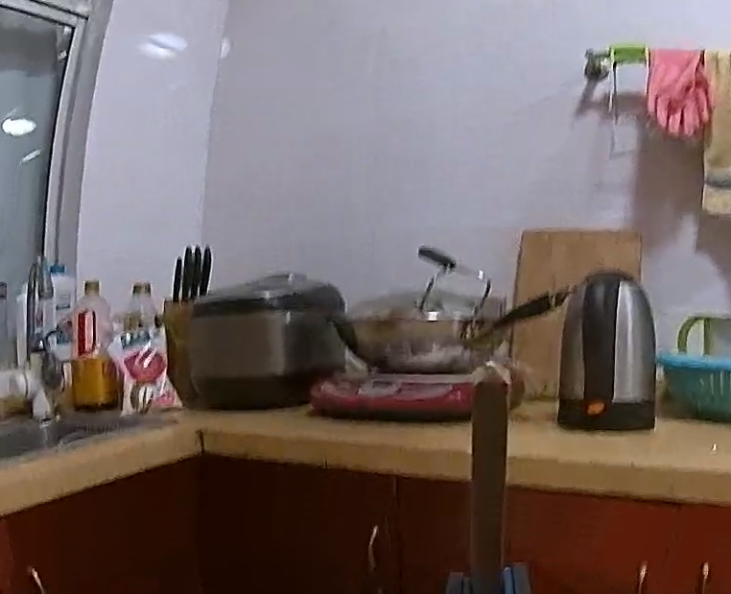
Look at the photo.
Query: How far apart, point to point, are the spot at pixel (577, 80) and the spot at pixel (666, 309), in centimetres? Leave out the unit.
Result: 55.0
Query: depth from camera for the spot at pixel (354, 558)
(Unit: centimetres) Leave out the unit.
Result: 76.7
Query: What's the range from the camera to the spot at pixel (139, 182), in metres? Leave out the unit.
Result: 1.509
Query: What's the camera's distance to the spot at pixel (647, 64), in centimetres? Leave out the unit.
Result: 104.8
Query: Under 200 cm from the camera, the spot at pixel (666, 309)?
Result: Yes.
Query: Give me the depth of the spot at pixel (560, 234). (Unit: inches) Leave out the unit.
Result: 46.4
